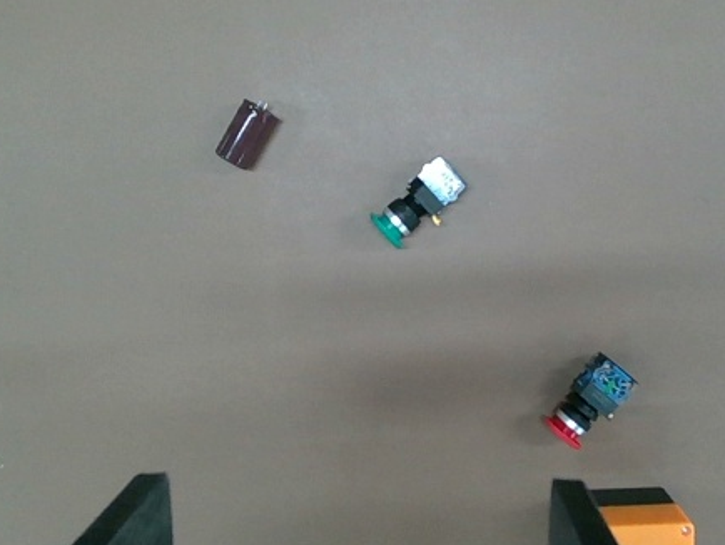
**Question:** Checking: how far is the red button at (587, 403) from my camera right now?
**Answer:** 53.4 centimetres.

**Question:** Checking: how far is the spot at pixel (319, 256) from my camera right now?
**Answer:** 56.0 centimetres.

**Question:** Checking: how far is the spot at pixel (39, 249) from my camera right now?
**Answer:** 58.4 centimetres.

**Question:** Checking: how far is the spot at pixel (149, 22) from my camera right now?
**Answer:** 54.6 centimetres.

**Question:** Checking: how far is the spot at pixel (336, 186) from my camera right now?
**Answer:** 55.0 centimetres.

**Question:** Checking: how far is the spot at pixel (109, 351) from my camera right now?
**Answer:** 59.1 centimetres.

